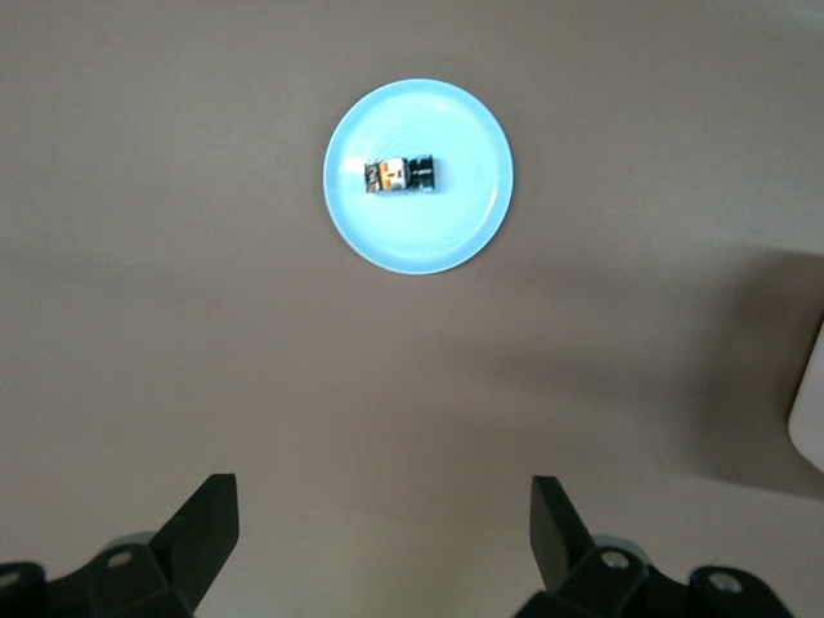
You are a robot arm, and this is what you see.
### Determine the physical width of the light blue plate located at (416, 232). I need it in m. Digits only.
0.186

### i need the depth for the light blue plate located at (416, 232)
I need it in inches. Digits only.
20.2

